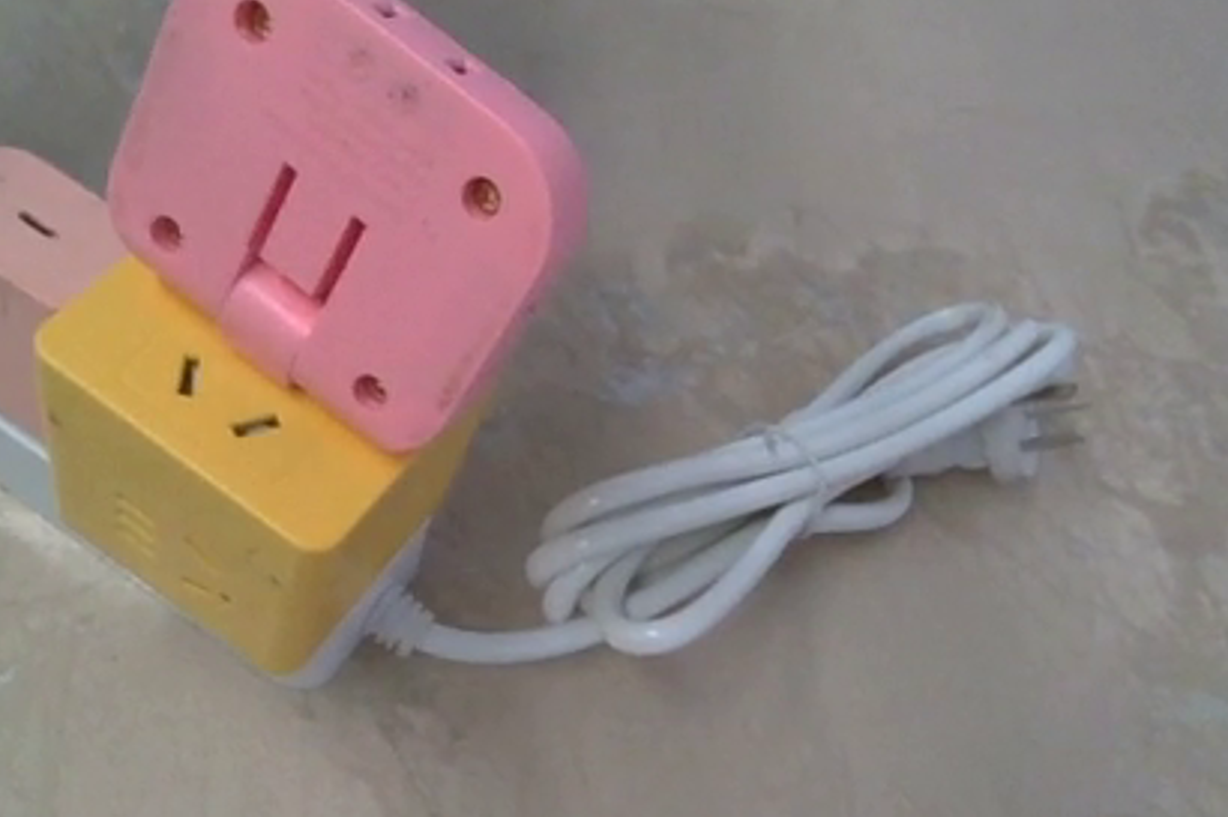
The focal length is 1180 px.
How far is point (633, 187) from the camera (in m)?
0.359
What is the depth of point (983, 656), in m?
0.317
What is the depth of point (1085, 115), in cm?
43.5
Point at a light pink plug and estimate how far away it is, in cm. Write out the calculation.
Pixel: (327, 175)
Endpoints: (151, 63), (525, 312)
Span in the image = √((525 - 151)² + (312 - 63)²) = 449 px
Real span ≈ 6.5 cm
Distance from the camera = focal length × real span / span in the image = 1180 × 6.5 / 449 = 17.1 cm
